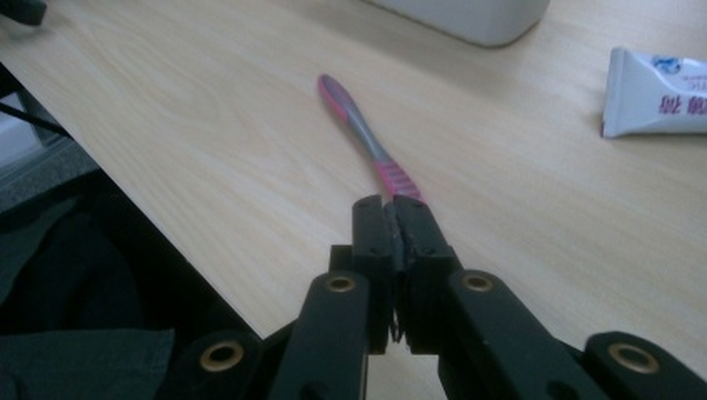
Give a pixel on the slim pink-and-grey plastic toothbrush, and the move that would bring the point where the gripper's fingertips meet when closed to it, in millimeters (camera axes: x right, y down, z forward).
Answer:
(367,137), offset (-1, -38, 73)

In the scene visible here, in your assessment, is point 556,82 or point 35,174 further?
point 35,174

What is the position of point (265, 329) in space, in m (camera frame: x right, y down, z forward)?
(-0.034, 0.051, 0.142)

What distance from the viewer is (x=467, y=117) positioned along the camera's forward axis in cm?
19.5

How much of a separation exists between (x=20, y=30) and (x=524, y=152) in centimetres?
38.8

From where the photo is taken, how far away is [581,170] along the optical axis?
17.0 centimetres

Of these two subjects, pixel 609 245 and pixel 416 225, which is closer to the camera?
pixel 416 225

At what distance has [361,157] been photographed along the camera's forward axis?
0.187 meters

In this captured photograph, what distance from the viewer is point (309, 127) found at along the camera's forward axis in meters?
0.202

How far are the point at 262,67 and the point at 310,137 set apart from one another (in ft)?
0.246

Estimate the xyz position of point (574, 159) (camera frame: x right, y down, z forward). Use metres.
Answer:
(0.107, -0.020, 0.174)

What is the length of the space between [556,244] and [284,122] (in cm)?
14.9

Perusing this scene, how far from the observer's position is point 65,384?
0.715 feet

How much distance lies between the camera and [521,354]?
0.052 meters

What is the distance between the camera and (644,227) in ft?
0.496

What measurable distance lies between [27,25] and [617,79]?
42.3 cm

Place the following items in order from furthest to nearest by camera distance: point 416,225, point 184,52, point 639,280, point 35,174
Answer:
point 35,174 → point 184,52 → point 639,280 → point 416,225

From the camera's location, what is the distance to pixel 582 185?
0.166 m
